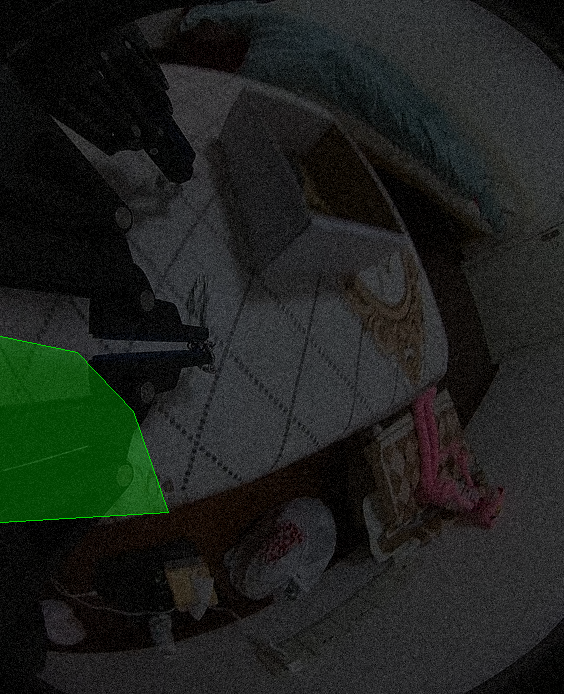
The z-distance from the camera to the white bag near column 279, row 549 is 0.403 m.
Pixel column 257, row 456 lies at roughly 0.164 m from the camera.
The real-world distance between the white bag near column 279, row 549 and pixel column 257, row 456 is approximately 0.400 m.
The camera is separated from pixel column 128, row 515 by 0.117 m.
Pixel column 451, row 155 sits 0.626 m from the camera.
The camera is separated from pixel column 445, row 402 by 0.724 m.
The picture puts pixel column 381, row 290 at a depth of 0.275 m.
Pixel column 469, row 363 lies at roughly 1.412 m from the camera.
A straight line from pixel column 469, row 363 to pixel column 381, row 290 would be 1.667 m long.
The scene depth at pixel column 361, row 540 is 0.651 m.
